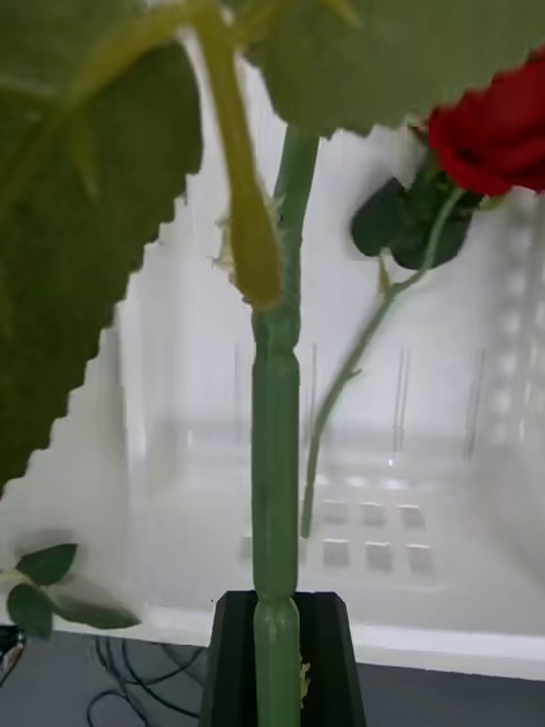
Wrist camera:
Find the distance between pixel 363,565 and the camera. Depth: 12.1 in.
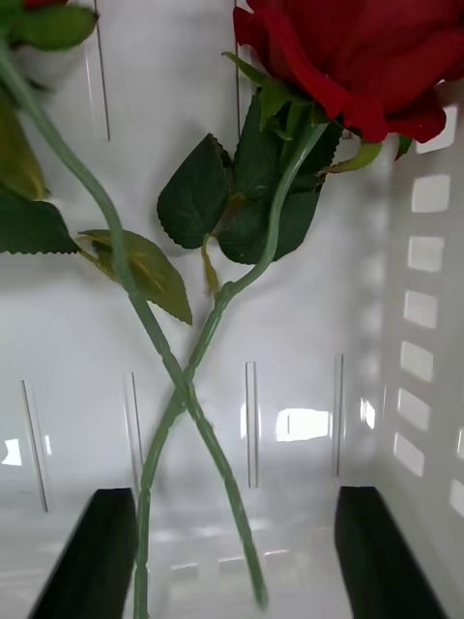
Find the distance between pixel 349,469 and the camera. Depth: 8.3 in.
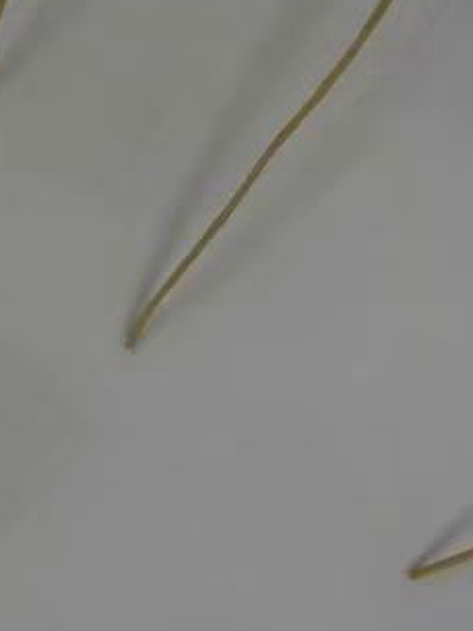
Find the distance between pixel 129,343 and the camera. Depth: 11.0 in.
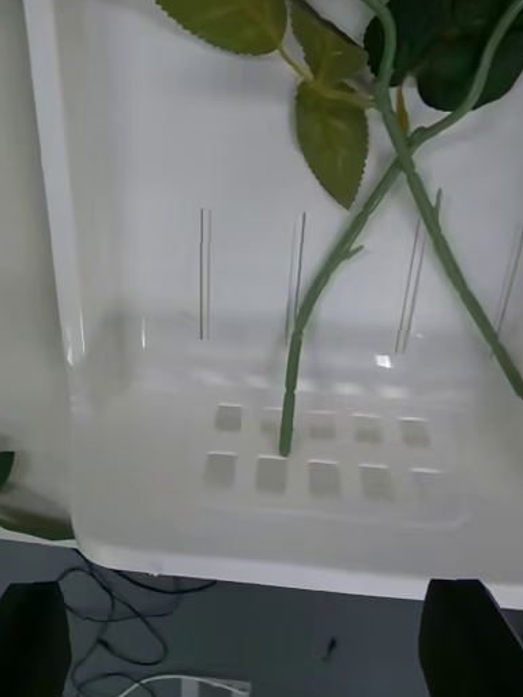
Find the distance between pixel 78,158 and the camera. Depth: 9.3 in.
